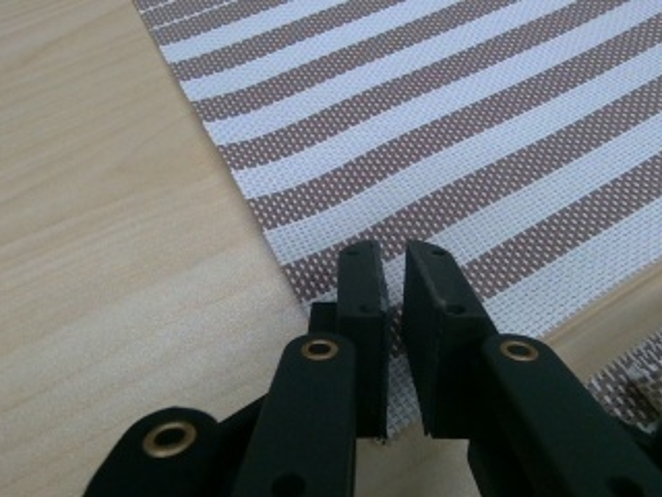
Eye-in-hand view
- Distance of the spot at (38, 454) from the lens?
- 4.1 inches
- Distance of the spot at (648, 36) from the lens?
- 6.1 inches
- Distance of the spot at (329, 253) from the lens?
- 4.8 inches
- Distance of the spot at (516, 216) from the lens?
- 4.9 inches
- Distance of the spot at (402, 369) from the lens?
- 3.6 inches
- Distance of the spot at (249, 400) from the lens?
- 4.1 inches
